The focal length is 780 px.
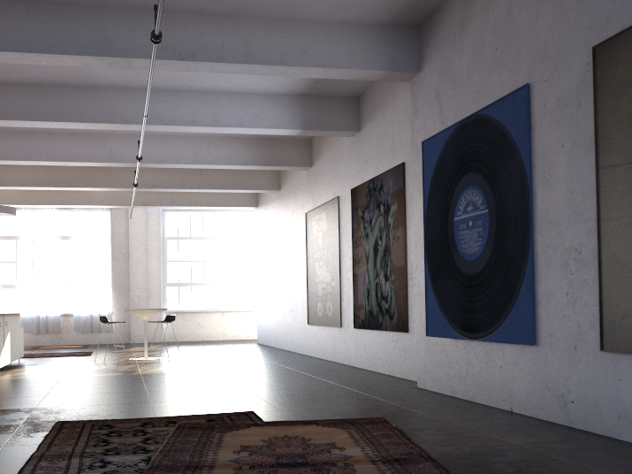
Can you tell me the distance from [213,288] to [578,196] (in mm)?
17563

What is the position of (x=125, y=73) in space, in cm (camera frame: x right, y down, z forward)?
(-246, -209, 1020)

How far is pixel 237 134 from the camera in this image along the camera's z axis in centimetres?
1390

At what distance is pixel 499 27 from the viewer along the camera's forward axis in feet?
22.9

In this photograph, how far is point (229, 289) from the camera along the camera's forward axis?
22.6m

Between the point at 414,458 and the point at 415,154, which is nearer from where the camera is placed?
the point at 414,458

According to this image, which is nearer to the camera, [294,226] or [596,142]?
[596,142]

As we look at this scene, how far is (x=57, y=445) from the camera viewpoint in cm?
522

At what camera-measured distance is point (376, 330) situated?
35.2 feet

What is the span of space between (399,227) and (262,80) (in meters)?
2.75

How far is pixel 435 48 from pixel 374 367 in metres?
4.59

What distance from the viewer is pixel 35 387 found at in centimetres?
944

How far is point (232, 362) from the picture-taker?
13.3m

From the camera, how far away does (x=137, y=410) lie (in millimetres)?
7114

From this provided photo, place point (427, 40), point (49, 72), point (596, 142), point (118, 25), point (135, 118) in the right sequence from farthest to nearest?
point (135, 118), point (49, 72), point (427, 40), point (118, 25), point (596, 142)

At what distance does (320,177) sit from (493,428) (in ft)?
28.0

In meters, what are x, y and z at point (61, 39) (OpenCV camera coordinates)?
(-2.52, -1.95, 7.85)

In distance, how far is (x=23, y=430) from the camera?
6.06 m

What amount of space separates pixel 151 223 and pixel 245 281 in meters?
3.16

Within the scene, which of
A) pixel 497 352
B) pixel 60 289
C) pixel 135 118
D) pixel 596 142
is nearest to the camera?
pixel 596 142

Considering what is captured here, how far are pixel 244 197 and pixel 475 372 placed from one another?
1322 cm

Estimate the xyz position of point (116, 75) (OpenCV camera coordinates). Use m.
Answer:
(-2.59, -2.08, 10.26)

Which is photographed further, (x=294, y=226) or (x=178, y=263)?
(x=178, y=263)
